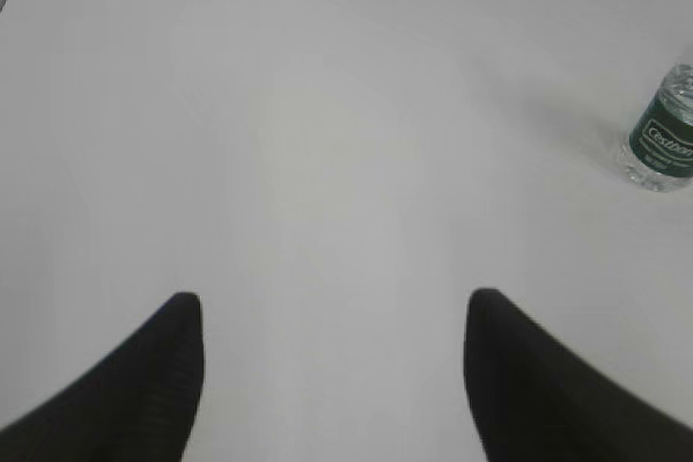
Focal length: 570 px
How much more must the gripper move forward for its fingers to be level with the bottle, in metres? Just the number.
0.308
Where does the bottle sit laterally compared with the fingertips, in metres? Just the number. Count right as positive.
+0.245
